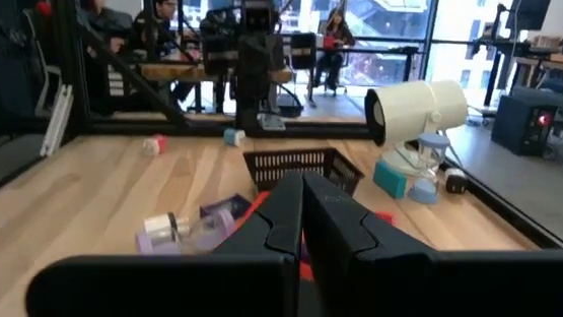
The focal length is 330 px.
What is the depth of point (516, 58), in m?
3.222
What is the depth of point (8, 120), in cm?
73.0
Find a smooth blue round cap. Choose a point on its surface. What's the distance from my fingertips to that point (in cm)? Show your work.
Where the fingertips would meet: pixel (308, 187), depth ≈ 10.9 cm
Smooth blue round cap: pixel (434, 140), depth ≈ 47.2 cm
Forward = object depth - fingertip depth = 47.2 - 10.9 = 36.3 cm
Right of the fingertips ≈ 21.7 cm
Down from the fingertips ≈ -0.5 cm
Distance = √(forward² + right² + down²) = √(36.3² + 21.7² + (-0.5)²) = 42.3 cm
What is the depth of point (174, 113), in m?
0.722
